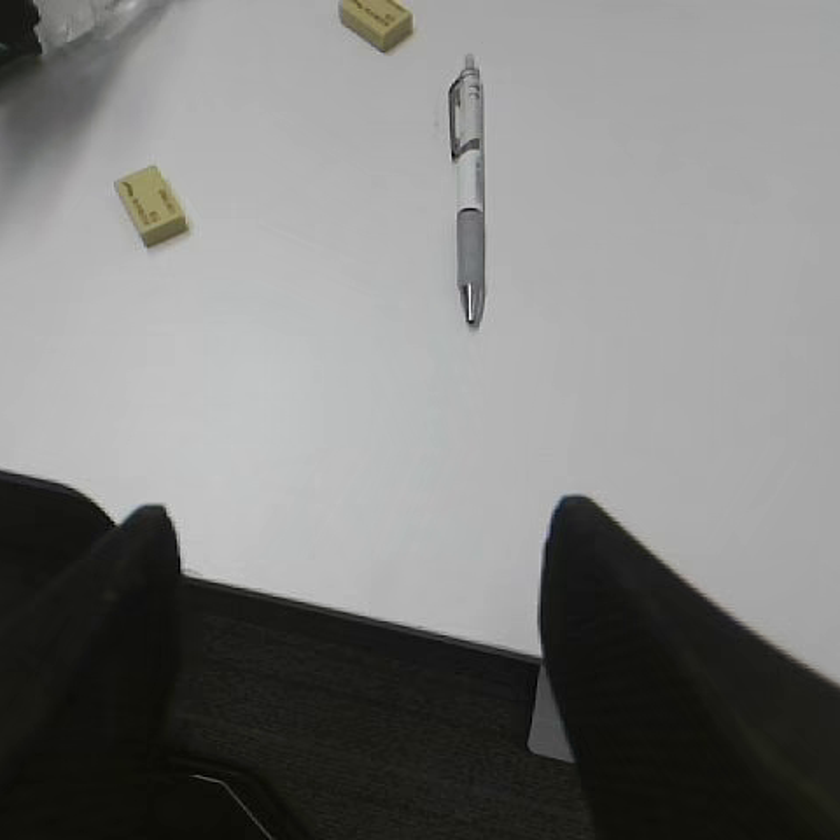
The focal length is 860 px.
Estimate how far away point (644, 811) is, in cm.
8.6
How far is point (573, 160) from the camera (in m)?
0.402
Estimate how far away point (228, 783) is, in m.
0.916
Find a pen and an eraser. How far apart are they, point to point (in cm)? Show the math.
Pen: pixel (466, 95), depth ≈ 41.0 cm
Eraser: pixel (154, 210), depth ≈ 38.4 cm
Difference across the image ≈ 15.4 cm
Depth difference = 41.0 - 38.4 = 2.6 cm
Straight-line distance = sqrt(difference across the image^2 + depth difference^2) = sqrt(15.4^2 + 2.6^2) = 15.6 cm
